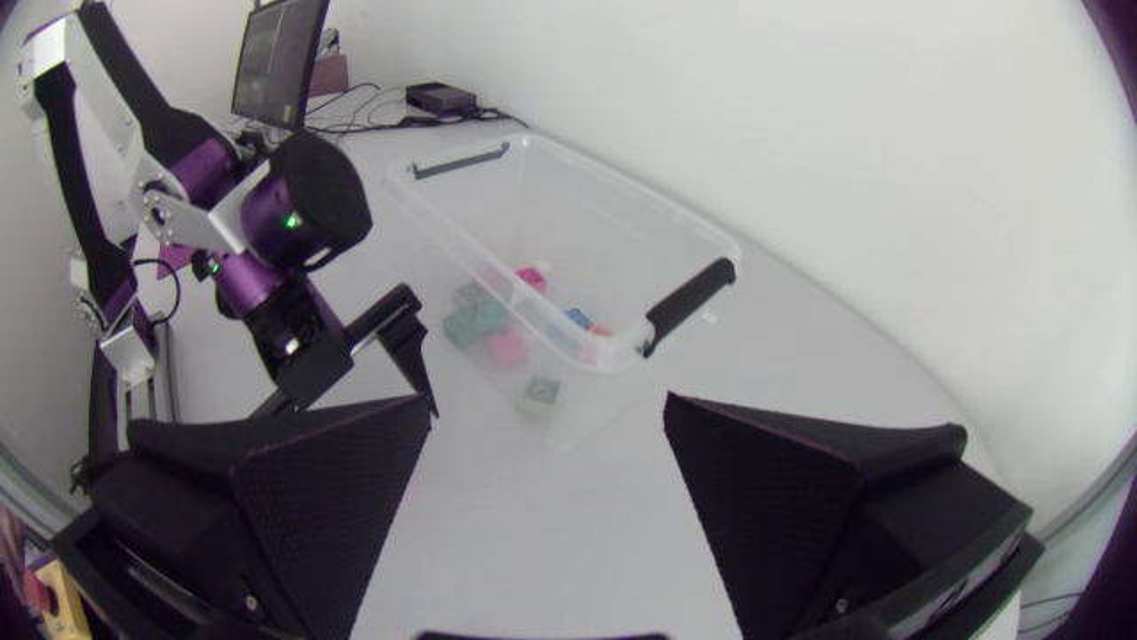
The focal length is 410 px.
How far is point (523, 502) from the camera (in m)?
0.30
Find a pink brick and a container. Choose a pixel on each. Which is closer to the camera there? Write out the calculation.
Pink brick: at (507, 347), depth: about 31.8 cm
Container: at (578, 274), depth: about 45.1 cm
Compare the depths: 31.8 < 45.1
Closer: pink brick
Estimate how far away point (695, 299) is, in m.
0.25
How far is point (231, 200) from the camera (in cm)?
16.2
